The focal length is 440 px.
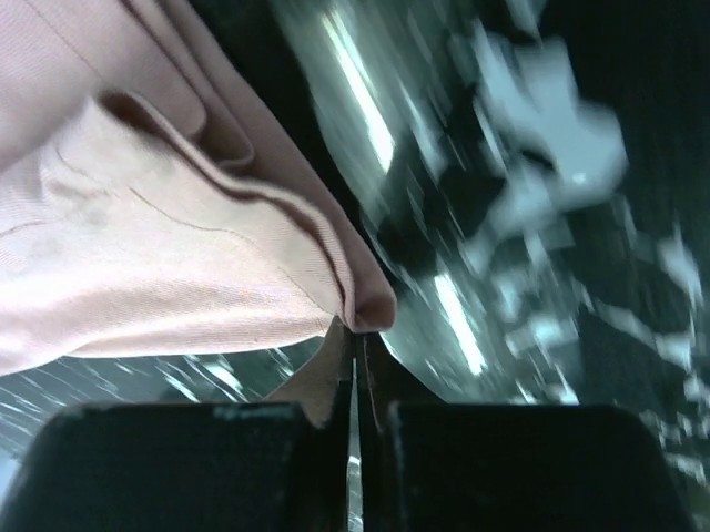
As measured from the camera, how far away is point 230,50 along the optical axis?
0.308 ft

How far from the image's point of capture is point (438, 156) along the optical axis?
0.098 m

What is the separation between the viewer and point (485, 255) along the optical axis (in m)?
0.115

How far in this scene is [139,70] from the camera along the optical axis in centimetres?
9.9

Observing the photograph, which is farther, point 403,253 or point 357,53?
point 403,253

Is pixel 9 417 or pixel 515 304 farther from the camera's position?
pixel 9 417

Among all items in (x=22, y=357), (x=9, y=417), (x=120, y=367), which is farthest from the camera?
(x=9, y=417)

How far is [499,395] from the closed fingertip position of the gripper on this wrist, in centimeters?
6.1

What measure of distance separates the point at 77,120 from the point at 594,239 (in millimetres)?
131

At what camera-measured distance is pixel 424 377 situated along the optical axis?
0.167 m

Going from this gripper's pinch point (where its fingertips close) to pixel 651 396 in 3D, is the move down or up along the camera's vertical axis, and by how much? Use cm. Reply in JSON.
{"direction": "down", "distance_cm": 2.0}

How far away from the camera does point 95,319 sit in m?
0.172

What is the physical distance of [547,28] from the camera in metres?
0.074

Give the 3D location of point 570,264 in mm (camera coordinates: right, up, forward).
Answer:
(53, 2, 109)

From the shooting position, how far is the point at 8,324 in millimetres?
189

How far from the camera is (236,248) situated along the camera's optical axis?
0.129 m

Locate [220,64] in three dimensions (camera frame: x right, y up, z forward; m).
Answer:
(-0.031, 0.046, 0.095)

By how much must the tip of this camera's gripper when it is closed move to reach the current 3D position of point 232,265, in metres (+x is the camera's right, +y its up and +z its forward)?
(-0.037, 0.021, -0.015)

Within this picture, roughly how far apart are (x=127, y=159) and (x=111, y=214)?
2.4cm

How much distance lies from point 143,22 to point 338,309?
88mm

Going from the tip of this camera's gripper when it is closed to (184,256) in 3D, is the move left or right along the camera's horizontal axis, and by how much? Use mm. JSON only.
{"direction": "left", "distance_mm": 53}

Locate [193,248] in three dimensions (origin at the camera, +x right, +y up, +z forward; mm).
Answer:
(-51, 7, 133)

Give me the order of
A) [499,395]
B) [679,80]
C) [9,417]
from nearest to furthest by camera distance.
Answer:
[679,80] → [499,395] → [9,417]

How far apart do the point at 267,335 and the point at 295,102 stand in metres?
0.086

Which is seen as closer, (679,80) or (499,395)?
(679,80)

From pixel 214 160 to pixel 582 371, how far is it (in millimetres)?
126

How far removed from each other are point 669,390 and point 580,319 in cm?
4.1
